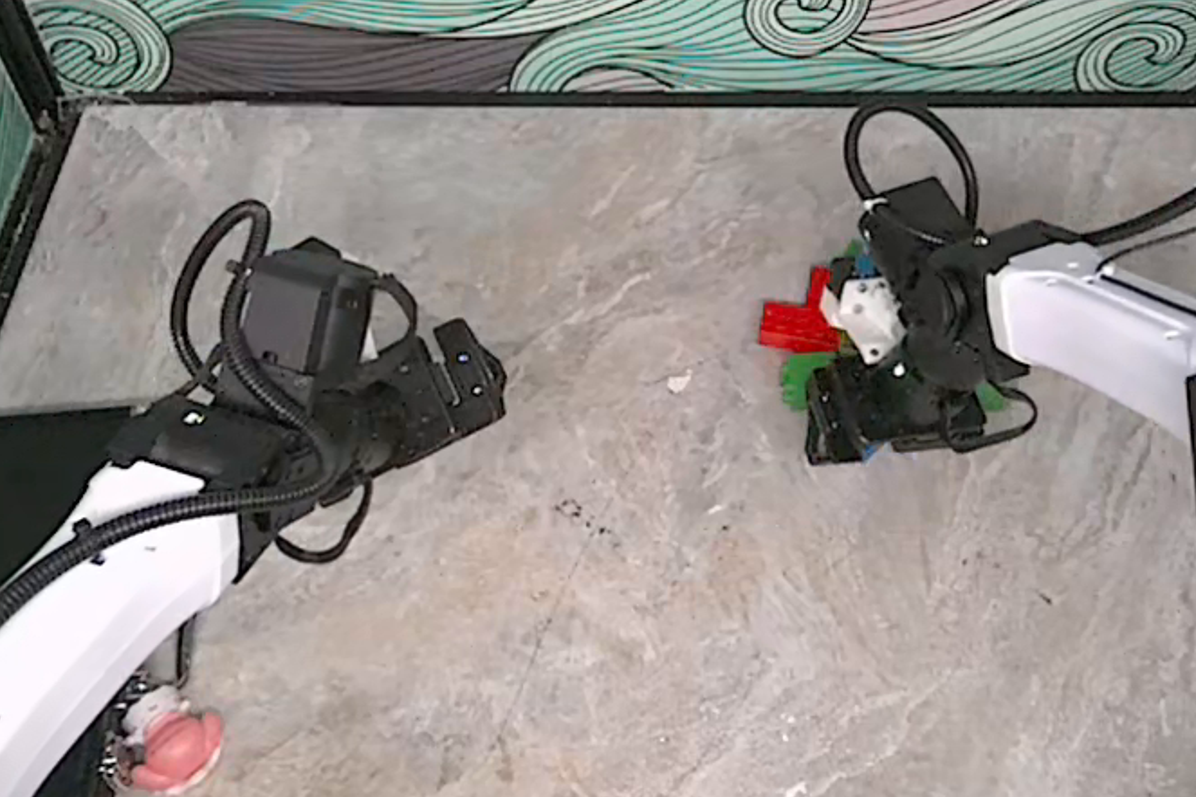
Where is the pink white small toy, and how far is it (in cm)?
(165, 745), 82.7 cm
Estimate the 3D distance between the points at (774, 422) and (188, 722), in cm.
46.4
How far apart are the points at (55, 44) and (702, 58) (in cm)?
60.7
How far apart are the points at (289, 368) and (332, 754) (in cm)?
35.0
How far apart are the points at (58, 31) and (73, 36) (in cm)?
1.4
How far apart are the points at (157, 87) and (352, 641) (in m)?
0.614
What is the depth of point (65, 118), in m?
1.246
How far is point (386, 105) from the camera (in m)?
1.242
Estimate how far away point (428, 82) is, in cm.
125.4
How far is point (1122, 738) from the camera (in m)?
0.859
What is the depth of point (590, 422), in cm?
102.4
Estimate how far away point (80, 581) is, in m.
0.518
